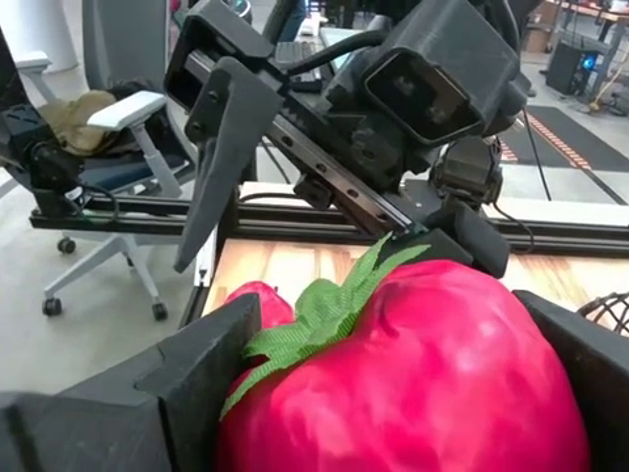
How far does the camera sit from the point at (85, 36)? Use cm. ~160.9 centimetres.
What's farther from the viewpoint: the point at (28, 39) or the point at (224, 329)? The point at (28, 39).
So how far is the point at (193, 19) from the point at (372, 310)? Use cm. ~14.7 centimetres.
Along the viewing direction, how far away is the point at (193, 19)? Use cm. ~16.8 centimetres.
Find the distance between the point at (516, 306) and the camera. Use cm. ~7.4 centimetres.
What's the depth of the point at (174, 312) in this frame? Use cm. ~162.5 centimetres.
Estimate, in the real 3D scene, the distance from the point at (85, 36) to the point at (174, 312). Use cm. ~107.7 centimetres.
